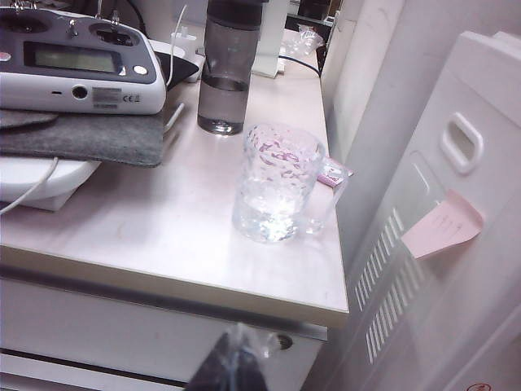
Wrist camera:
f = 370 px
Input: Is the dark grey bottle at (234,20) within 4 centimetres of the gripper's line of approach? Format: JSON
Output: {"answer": false}
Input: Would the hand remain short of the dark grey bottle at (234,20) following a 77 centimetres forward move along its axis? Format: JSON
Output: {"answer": false}
